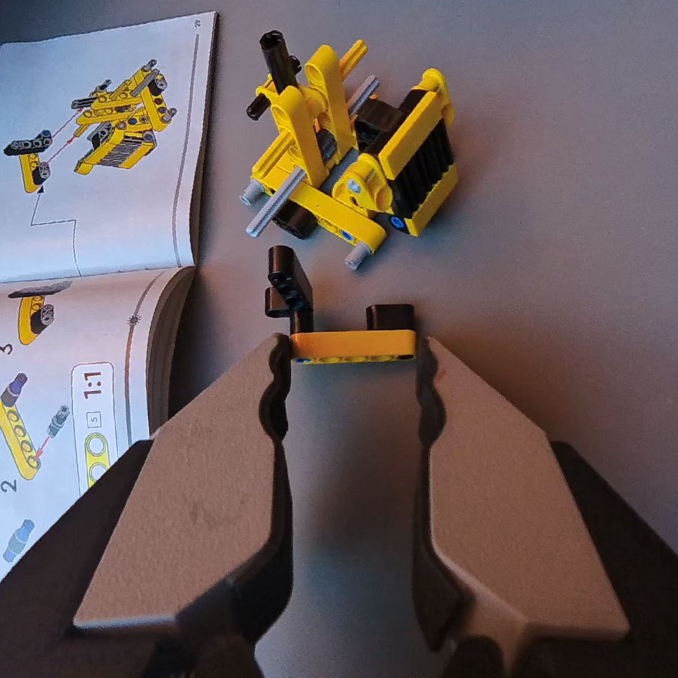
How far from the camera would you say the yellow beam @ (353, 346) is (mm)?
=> about 147 mm
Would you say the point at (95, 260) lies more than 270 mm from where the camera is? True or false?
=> false
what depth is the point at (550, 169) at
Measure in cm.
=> about 16.9 cm
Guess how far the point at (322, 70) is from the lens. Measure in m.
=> about 0.152 m
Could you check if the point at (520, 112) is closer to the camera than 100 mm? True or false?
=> false
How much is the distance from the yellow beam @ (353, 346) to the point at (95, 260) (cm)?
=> about 10.6 cm
